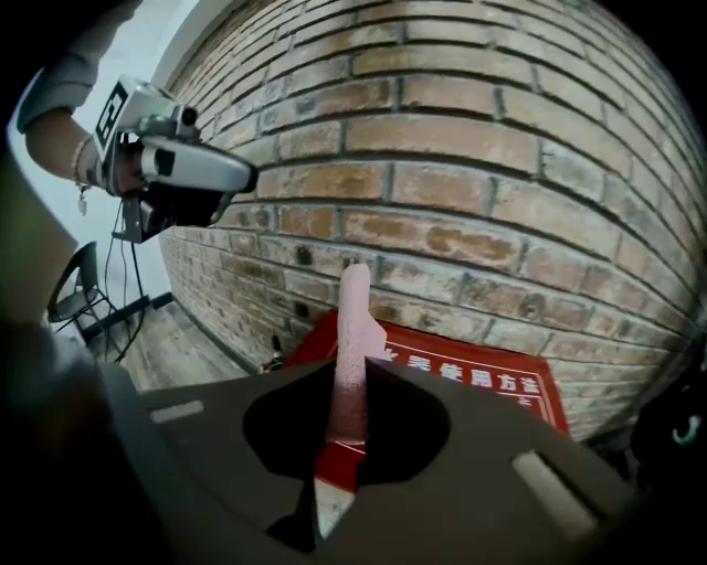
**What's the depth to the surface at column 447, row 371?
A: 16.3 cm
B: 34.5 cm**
A

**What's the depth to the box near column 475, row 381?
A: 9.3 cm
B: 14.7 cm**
B

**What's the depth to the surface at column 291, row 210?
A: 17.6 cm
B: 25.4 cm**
B

